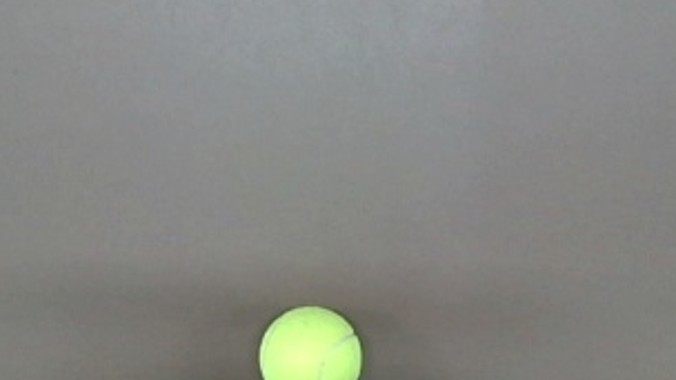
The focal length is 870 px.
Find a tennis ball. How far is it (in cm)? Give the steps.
Pixel: (312, 356)
Opposite edges: (261, 357), (361, 357)
Size in the image = 361 − 261 = 100 px
Real size ≈ 6.3 cm
Depth = focal length × real size / size in the image = 870 × 6.3 / 100 = 54.8 cm
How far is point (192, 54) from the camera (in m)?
0.58
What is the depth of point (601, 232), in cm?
58.3
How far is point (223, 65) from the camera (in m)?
0.58
